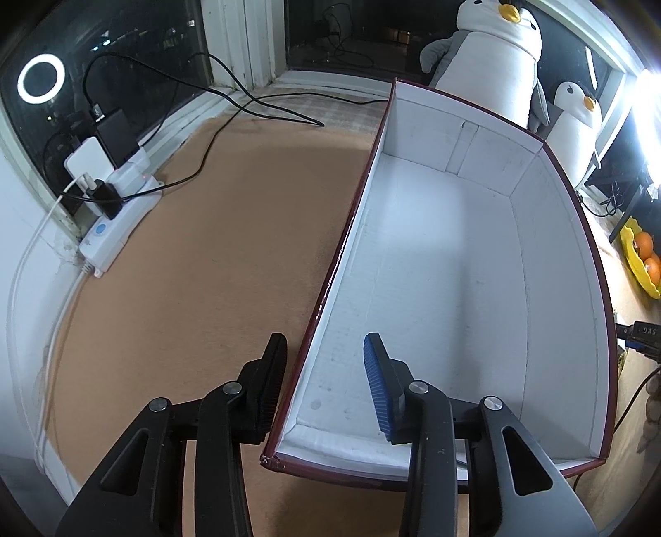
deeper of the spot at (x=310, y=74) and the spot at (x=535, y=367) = the spot at (x=310, y=74)
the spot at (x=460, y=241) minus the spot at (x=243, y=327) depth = 4.4 cm
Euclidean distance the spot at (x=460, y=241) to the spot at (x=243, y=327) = 21.1 cm
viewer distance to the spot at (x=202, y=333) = 17.6 cm
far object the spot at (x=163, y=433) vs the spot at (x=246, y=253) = the spot at (x=246, y=253)
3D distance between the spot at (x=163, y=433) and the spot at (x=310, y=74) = 56.5 cm
